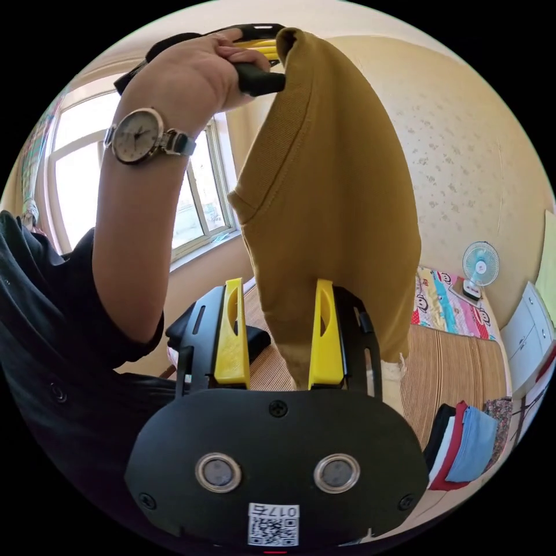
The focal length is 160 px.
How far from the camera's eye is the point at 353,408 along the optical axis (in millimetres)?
42

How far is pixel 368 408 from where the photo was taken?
42 millimetres

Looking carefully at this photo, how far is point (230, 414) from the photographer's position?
0.041 m

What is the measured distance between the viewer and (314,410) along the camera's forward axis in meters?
0.043

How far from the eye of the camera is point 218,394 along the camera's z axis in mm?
47

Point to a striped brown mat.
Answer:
(458, 359)

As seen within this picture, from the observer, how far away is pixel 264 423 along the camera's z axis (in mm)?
40

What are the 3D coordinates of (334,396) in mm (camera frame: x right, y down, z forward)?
(19, 39, 46)

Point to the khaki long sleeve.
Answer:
(336, 191)

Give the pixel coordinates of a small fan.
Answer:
[479,263]

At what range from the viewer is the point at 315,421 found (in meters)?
0.040

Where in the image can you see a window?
(191,196)

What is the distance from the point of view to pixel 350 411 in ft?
0.136
